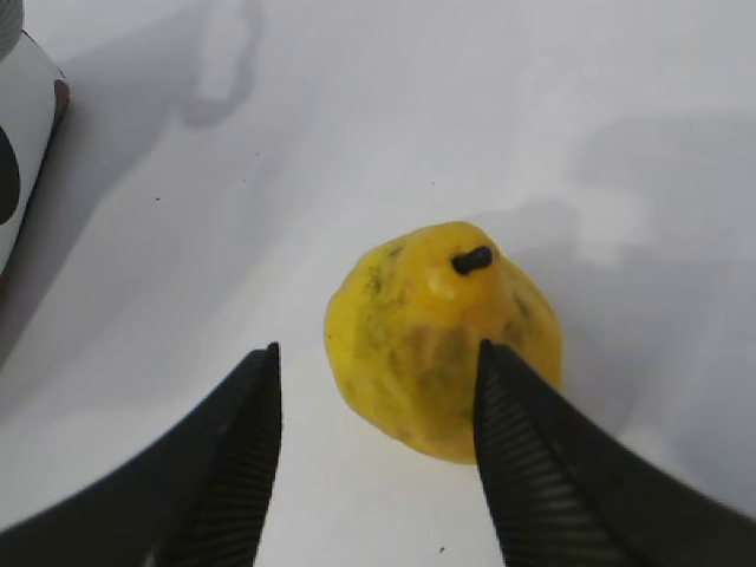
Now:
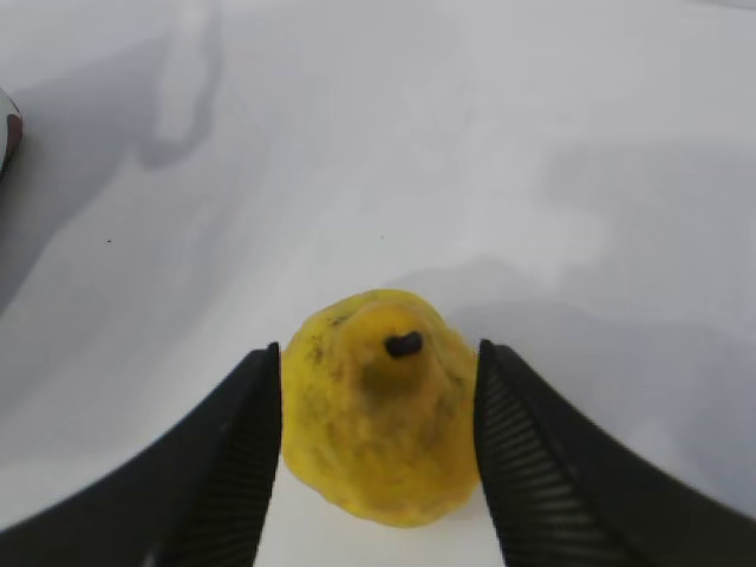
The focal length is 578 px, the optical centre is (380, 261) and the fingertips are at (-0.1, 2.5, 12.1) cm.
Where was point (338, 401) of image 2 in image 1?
[400, 326]
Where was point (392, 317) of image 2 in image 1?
[458, 234]
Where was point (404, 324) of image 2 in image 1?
[471, 240]
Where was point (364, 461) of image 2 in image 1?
[428, 390]
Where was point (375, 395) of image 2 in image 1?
[440, 316]
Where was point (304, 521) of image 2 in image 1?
[364, 460]
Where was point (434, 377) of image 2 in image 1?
[503, 295]
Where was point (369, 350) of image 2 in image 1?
[434, 267]
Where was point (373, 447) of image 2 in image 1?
[438, 374]
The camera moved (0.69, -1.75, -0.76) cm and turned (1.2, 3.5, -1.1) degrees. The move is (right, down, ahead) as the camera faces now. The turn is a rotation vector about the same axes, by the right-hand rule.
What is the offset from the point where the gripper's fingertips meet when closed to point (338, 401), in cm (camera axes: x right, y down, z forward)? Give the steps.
In image 1: (400, 326)
Lens distortion: small
With the camera's turn undone = (400, 326) rotated by (-1.2, -3.5, 1.1) degrees = (363, 338)
Shift in y = 338 - 401 = -63 px
Pixels from centre = 338 - 261 = 77 px
Depth = (focal length * move down - pixels from centre * move ahead) / shift = (578 * (-1.75) - 77 * (-0.76)) / (-63) = (-1011.5 - (-58.52)) / (-63) = -952.98 / (-63) = 15.1 cm
Right of the camera = (x - centre x) * depth / focal length = (338 - 380) * 15.1 / 578 = -1.1 cm
Down from the camera = (y - centre y) * depth / focal length = (401 - 261) * 15.1 / 578 = 3.7 cm
Offset = (right, down, depth) - fingertips = (-1.1, 3.7, 15.1) - (-0.1, 2.5, 12.1) = (-1.0, 1.2, 3.0) cm
Between the fingers? no
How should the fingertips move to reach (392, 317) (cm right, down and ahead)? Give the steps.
In image 1: (458, 234)
Lens distortion: small
With the camera's turn undone = (458, 234) rotated by (-1.2, -3.5, 1.1) degrees = (423, 247)
Shift in y = 247 - 317 = -70 px
Pixels from centre = 247 - 261 = -14 px
Depth = (focal length * move down - pixels from centre * move ahead) / shift = (578 * (-1.75) - (-14) * (-0.76)) / (-70) = (-1011.5 - 10.64) / (-70) = -1022.14 / (-70) = 14.6 cm
Right of the camera = (x - centre x) * depth / focal length = (392 - 380) * 14.6 / 578 = 0.3 cm
Down from the camera = (y - centre y) * depth / focal length = (317 - 261) * 14.6 / 578 = 1.4 cm
Offset = (right, down, depth) - fingertips = (0.3, 1.4, 14.6) - (-0.1, 2.5, 12.1) = (0.4, -1.1, 2.5) cm
Between the fingers? no
